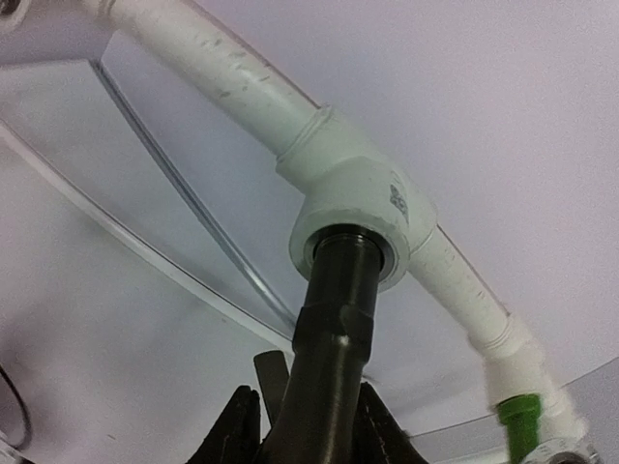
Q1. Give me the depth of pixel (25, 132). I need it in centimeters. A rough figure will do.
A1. Depth: 40 cm.

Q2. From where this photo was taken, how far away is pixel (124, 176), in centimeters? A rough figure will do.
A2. 52 cm from the camera.

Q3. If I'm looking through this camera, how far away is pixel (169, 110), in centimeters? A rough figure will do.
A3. Looks like 60 cm.

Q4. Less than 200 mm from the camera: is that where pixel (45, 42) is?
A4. no

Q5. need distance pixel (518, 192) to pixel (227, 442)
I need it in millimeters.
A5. Around 482 mm, point to point.

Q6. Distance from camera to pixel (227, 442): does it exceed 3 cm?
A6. yes

